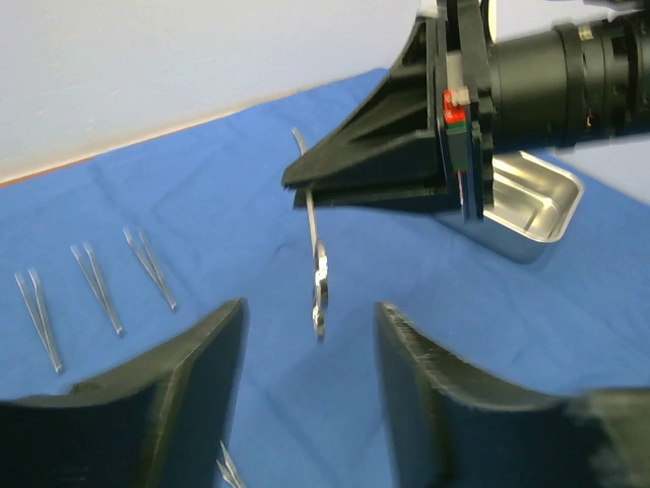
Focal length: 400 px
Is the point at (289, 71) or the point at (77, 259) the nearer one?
The closer one is the point at (77, 259).
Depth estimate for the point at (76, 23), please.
About 43.1 centimetres from the camera.
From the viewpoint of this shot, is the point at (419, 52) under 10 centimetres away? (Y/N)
N
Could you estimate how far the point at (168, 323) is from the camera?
35.2 centimetres.
